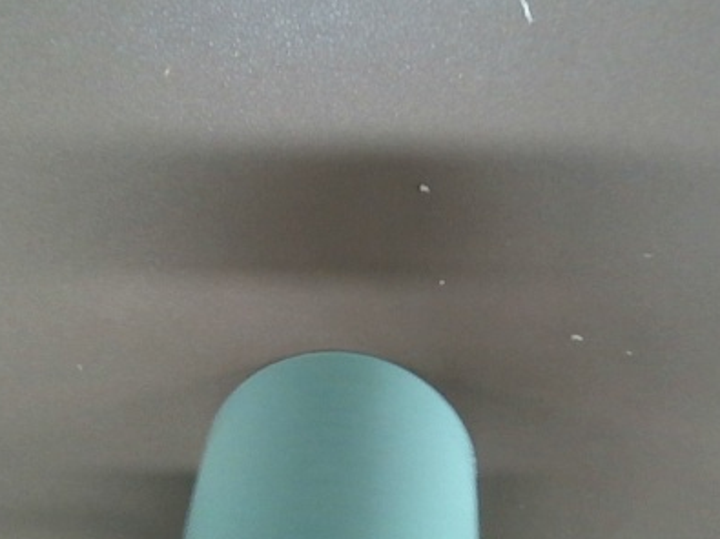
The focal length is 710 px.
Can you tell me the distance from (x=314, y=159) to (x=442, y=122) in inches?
1.22

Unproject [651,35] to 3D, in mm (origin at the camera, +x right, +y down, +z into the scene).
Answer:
(65, -52, 162)

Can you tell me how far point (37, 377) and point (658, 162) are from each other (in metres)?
0.166

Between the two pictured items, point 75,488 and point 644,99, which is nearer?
point 644,99

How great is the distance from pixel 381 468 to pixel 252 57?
96 mm

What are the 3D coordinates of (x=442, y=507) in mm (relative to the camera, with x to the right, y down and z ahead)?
(18, 51, 148)

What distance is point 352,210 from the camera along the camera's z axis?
0.569ft

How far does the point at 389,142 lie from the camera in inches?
6.65

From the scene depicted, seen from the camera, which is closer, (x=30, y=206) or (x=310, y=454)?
(x=310, y=454)

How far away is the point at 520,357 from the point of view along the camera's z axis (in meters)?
0.182

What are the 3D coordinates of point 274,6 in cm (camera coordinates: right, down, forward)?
(-1.9, -5.8, 16.2)

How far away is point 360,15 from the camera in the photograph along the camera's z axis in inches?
6.38

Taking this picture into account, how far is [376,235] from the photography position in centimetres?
17.5

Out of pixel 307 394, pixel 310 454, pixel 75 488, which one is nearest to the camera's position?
pixel 310 454

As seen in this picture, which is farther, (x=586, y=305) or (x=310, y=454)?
(x=586, y=305)

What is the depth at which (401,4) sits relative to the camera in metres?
0.161

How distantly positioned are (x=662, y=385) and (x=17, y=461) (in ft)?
0.582

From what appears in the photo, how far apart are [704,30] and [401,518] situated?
12.6 centimetres

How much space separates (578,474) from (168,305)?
4.72 inches

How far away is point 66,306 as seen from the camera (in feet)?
0.592

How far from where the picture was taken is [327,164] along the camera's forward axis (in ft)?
0.560

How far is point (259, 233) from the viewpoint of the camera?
0.175m

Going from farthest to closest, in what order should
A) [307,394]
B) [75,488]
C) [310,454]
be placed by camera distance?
[75,488] → [307,394] → [310,454]
